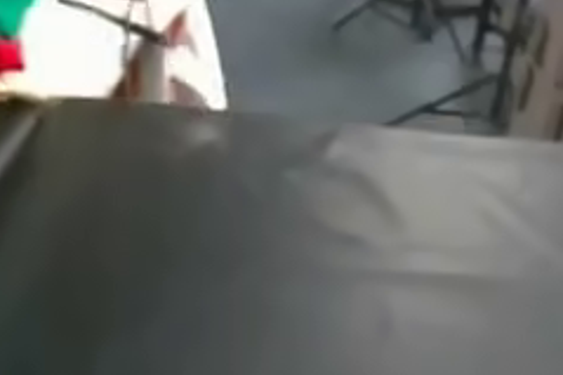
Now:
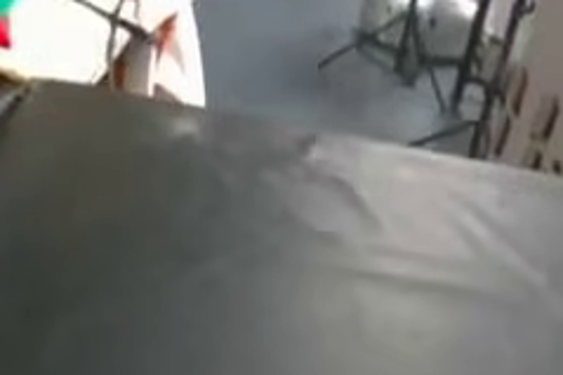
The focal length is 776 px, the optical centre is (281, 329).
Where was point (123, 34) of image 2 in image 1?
[135, 38]
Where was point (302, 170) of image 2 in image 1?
[323, 169]
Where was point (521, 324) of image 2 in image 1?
[548, 310]
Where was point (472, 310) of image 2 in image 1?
[498, 300]
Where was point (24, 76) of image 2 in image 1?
[42, 97]
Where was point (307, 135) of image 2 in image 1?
[326, 132]
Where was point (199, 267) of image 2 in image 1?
[227, 282]
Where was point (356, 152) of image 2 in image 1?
[376, 142]
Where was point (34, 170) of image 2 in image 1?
[60, 196]
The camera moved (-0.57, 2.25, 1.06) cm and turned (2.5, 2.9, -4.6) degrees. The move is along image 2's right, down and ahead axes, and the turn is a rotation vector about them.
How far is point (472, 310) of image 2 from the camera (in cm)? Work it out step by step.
In image 1: (498, 300)
Lens distortion: small
Without the rotation = (498, 300) rotated by (-2.5, -2.9, 4.6) degrees = (456, 350)
Disparity in y = 350 − 310 = 40 px
Pixels from centre = 350 − 329 = 21 px
Depth = (focal length × move down − pixels from centre × move ahead) ÷ disparity = (776 × 2.25 − 21 × 1.06) ÷ 40 = (1746 − 22.26) ÷ 40 = 1723.74 ÷ 40 = 43.1 cm
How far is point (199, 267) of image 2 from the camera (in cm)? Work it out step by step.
In image 1: (227, 282)
Lens distortion: small
Without the rotation = (227, 282) rotated by (-2.5, -2.9, 4.6) degrees = (190, 310)
Disparity in y = 310 − 267 = 43 px
Pixels from centre = 310 − 329 = -19 px
Depth = (focal length × move down − pixels from centre × move ahead) ÷ disparity = (776 × 2.25 − (-19) × 1.06) ÷ 43 = (1746 − (-20.14)) ÷ 43 = 1766.14 ÷ 43 = 41.1 cm
